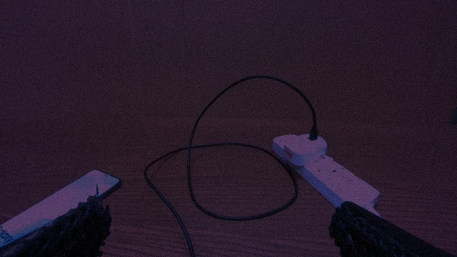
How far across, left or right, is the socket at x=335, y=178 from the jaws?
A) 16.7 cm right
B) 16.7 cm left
A)
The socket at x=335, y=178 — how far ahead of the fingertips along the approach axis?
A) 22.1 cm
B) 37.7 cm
A)
